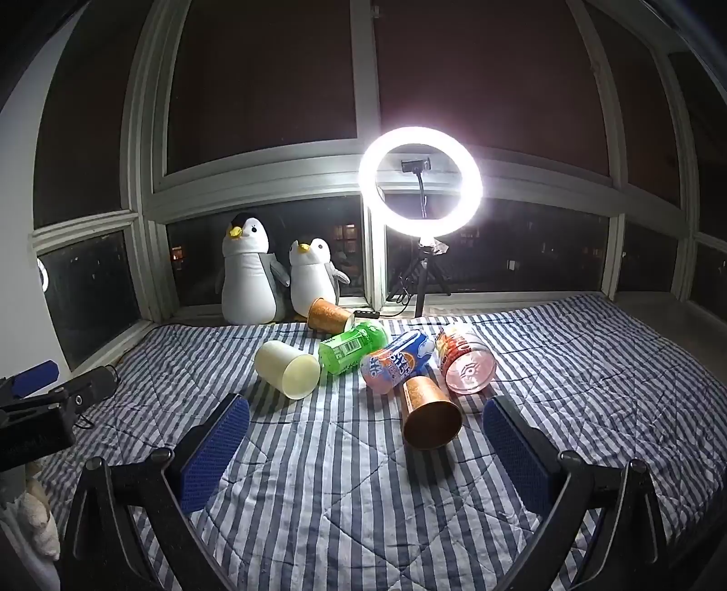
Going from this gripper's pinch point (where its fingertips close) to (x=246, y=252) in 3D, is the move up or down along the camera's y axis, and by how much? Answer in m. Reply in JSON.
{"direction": "up", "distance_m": 0.194}

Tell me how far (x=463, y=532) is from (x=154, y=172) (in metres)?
1.089

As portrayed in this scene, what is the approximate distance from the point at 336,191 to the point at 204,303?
1.879 ft

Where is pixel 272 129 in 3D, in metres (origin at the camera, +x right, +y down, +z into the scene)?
(-0.250, -0.505, 0.609)

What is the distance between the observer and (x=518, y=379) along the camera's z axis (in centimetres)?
43.0

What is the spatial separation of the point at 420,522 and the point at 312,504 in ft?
0.380

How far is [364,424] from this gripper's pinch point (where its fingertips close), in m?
0.268

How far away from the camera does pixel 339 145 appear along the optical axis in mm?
613

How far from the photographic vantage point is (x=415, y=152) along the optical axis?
23.77 inches

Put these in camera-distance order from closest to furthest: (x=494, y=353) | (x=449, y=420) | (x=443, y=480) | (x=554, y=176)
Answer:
(x=443, y=480)
(x=449, y=420)
(x=494, y=353)
(x=554, y=176)

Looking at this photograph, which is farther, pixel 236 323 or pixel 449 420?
pixel 236 323

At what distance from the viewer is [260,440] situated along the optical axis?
34.0 cm

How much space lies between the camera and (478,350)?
0.384m

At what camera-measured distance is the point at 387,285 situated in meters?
0.790

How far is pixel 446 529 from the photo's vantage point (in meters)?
0.213

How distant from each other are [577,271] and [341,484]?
3.303 feet

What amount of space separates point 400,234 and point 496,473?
0.625 meters

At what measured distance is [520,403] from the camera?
37.3 cm

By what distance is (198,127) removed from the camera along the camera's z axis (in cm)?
58.7

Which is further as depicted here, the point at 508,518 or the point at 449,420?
the point at 449,420

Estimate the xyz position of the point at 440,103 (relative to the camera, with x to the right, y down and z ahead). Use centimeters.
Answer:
(20.4, -57.6, 58.2)

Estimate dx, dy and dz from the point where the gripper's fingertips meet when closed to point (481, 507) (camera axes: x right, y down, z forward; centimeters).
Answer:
(12.4, 16.9, 10.1)

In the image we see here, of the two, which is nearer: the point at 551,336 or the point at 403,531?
the point at 403,531

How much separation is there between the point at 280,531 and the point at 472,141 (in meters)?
0.895

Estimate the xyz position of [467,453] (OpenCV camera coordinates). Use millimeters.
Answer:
(129, 173, 306)

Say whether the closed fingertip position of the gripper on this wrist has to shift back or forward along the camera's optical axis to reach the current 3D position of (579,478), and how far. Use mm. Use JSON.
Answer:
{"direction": "back", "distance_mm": 77}

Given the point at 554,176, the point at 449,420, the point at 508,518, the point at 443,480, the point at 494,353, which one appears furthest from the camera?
the point at 554,176
